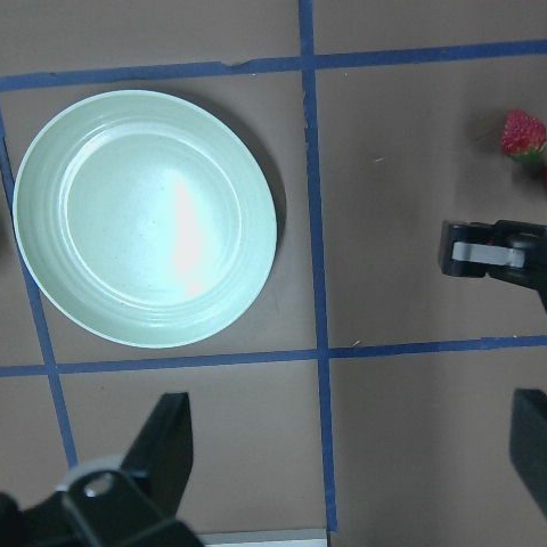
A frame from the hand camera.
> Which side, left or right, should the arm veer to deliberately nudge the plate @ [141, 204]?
left
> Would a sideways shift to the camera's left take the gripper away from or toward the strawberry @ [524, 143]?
away from
